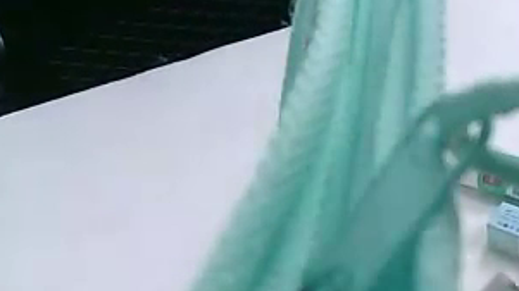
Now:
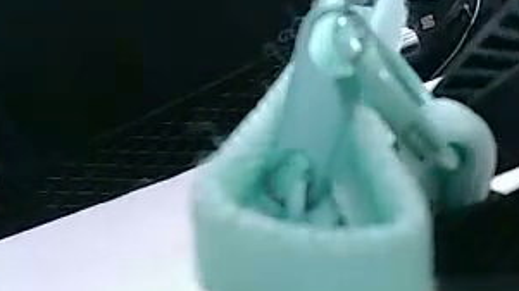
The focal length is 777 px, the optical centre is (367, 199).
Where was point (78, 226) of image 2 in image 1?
[93, 105]
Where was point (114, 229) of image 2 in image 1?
[129, 112]
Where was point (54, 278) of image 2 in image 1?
[64, 159]
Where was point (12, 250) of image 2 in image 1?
[21, 126]
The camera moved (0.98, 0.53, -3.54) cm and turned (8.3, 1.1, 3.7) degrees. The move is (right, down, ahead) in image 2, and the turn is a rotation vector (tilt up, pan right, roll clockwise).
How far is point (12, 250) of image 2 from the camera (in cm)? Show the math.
Match in image 1: (21, 126)
Lens distortion: small
Without the rotation = (21, 126) rotated by (-8.3, -1.1, -3.7) degrees = (3, 262)
Shift in y = 262 - 250 = 12 px
Pixels from centre = 262 - 199 = 63 px
Depth = (focal length * move down - pixels from centre * move ahead) / shift = (777 * 0.53 - 63 * (-3.54)) / 12 = (411.81 - (-223.02)) / 12 = 634.83 / 12 = 52.9 cm
